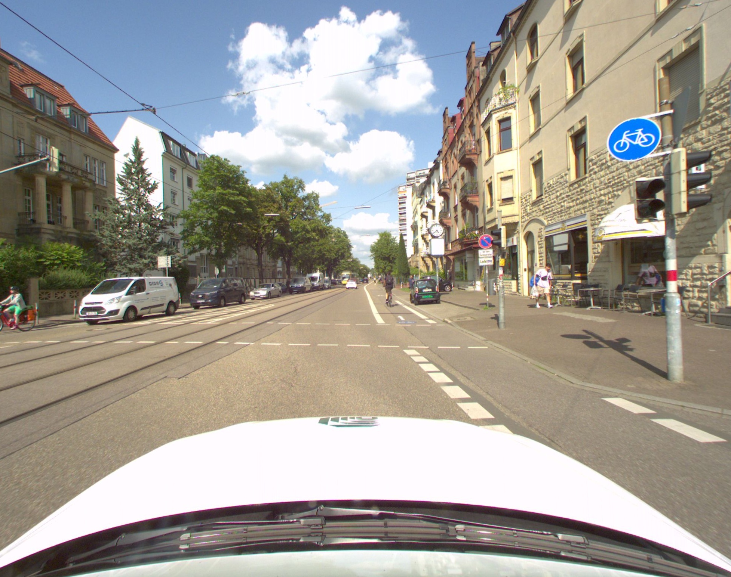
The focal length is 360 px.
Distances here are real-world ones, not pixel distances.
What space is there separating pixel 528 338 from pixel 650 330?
8.63ft

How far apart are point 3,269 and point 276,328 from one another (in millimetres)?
15577

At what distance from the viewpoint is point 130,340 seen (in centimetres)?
951

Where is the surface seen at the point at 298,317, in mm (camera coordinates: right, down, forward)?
(-2756, 1151, 14535)

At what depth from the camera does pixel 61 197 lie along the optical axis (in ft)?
79.1

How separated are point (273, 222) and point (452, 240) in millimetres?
19867

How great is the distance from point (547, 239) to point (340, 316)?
36.5ft

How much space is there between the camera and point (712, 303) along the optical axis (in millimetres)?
9651

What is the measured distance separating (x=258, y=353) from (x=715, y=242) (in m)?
11.3

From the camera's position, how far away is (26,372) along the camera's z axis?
19.9 feet

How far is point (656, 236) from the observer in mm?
13066

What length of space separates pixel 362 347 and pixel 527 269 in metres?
16.3

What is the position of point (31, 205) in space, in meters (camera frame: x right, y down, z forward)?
(-23.25, -5.65, 23.60)

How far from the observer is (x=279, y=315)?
50.4 feet

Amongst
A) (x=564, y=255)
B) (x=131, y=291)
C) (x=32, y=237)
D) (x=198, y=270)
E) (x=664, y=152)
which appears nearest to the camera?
(x=664, y=152)

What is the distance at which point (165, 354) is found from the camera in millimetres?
7349

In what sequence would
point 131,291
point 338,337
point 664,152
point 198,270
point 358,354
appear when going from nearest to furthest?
point 664,152
point 358,354
point 338,337
point 131,291
point 198,270

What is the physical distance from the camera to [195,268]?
4576 centimetres

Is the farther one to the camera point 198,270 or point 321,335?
point 198,270

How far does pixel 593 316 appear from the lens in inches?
436

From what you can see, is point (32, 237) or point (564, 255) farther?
point (32, 237)

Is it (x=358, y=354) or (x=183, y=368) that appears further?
(x=358, y=354)

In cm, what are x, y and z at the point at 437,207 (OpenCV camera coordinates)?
(946, -1081, 4899)
